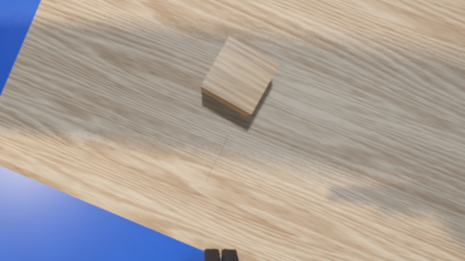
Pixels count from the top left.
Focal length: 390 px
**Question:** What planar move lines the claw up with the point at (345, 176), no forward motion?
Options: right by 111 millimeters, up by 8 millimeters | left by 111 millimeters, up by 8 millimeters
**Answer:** right by 111 millimeters, up by 8 millimeters

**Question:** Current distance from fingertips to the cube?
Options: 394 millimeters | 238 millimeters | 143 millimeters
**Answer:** 143 millimeters

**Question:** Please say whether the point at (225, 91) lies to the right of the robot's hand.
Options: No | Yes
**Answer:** Yes

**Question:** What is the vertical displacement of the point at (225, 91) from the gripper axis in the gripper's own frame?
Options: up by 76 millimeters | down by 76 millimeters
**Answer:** up by 76 millimeters

